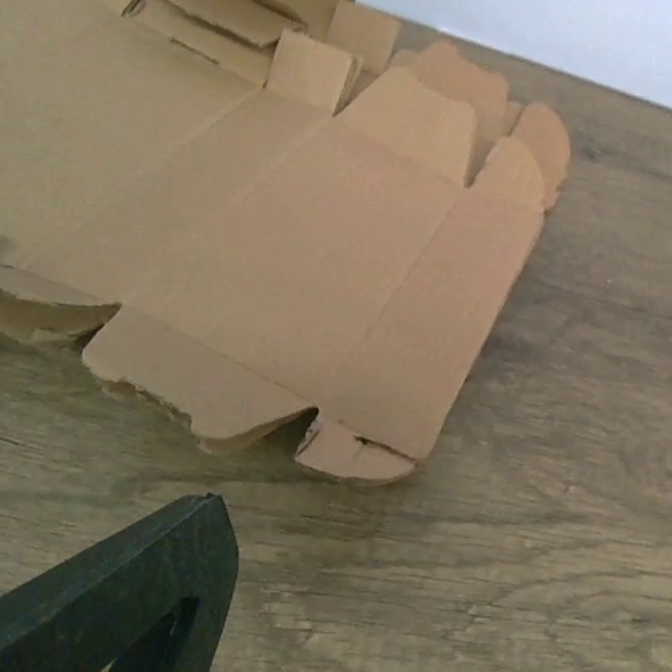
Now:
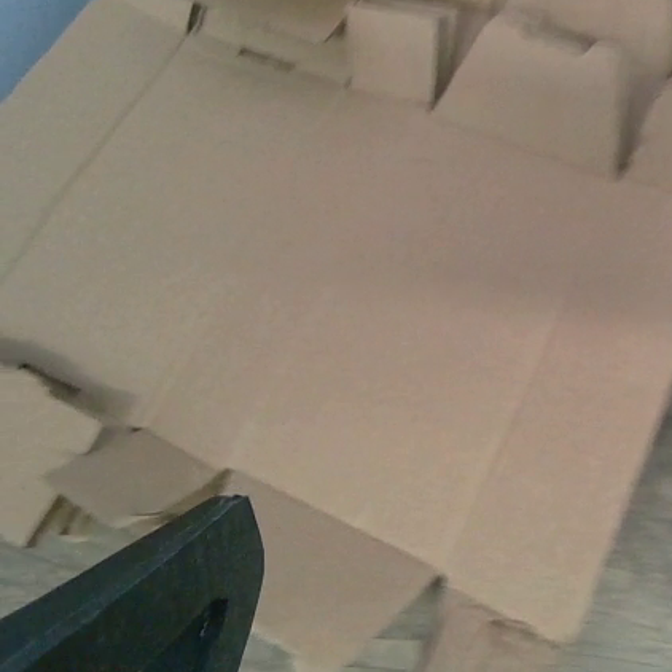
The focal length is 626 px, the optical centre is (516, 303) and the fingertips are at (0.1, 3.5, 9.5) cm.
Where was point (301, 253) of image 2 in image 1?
[210, 176]
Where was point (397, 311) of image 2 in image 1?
[290, 229]
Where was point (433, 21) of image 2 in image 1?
[351, 56]
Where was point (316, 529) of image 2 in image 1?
[205, 357]
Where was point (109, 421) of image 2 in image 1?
out of view
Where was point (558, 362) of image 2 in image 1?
[420, 279]
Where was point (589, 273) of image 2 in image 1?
[445, 235]
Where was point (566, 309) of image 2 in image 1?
[428, 249]
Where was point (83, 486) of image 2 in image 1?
out of view
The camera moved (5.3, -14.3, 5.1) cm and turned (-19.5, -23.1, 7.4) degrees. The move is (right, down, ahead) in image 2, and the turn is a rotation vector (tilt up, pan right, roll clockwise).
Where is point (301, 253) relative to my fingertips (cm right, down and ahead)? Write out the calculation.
Match in image 1: (210, 176)
Lens distortion: small
With the camera's turn undone = (210, 176) rotated by (19.5, 23.1, -7.4) degrees = (440, -17)
Shift in y = -17 - 253 = -270 px
Pixels from centre = -17 - 303 = -320 px
Depth = (focal length * move down - pixels from centre * move ahead) / shift = (626 * (-14.3) - (-320) * 5.1) / (-270) = (-8951.8 - (-1632)) / (-270) = -7319.8 / (-270) = 27.1 cm
Right of the camera = (x - centre x) * depth / focal length = (301 - 516) * 27.1 / 626 = -9.3 cm
Down from the camera = (y - centre y) * depth / focal length = (253 - 303) * 27.1 / 626 = -2.2 cm
Offset = (right, down, depth) - fingertips = (-9.3, -2.2, 27.1) - (0.1, 3.5, 9.5) = (-9.4, -5.7, 17.6) cm
Between the fingers? no
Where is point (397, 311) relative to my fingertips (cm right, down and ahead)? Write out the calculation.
Match in image 1: (290, 229)
Lens distortion: small
With the camera's turn undone = (290, 229) rotated by (19.5, 23.1, -7.4) degrees = (523, 21)
Shift in y = 21 - 311 = -290 px
Pixels from centre = 21 - 303 = -282 px
Depth = (focal length * move down - pixels from centre * move ahead) / shift = (626 * (-14.3) - (-282) * 5.1) / (-290) = (-8951.8 - (-1438.2)) / (-290) = -7513.6 / (-290) = 25.9 cm
Right of the camera = (x - centre x) * depth / focal length = (397 - 516) * 25.9 / 626 = -4.9 cm
Down from the camera = (y - centre y) * depth / focal length = (311 - 303) * 25.9 / 626 = 0.3 cm
Offset = (right, down, depth) - fingertips = (-4.9, 0.3, 25.9) - (0.1, 3.5, 9.5) = (-5.0, -3.2, 16.4) cm
Between the fingers? no
